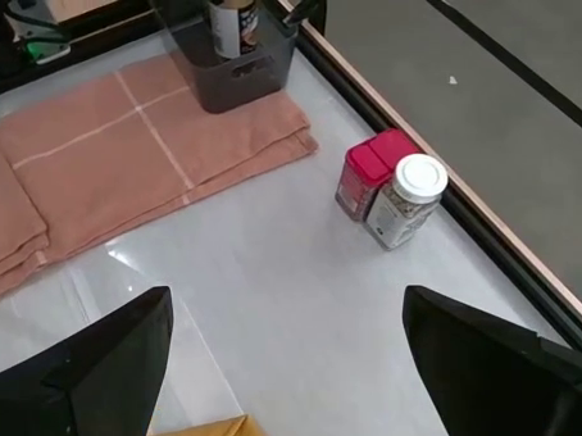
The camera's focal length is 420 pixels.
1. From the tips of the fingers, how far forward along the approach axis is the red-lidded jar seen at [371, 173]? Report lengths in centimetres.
Estimated 29.4cm.
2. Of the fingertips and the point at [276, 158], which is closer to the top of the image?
The point at [276, 158] is closer to the top edge than the fingertips.
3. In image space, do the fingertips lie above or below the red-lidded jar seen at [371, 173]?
The fingertips appear below the red-lidded jar seen at [371, 173] in the picture.
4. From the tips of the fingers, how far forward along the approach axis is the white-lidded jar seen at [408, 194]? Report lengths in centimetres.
Estimated 25.5cm.
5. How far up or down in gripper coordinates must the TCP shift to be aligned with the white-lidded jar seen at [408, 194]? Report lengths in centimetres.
It's 4.0cm down in the gripper's frame.
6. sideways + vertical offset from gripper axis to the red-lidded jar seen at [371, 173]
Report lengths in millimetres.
Move the gripper 101mm right and 31mm down.
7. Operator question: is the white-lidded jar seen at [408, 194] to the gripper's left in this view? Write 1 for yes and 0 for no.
0
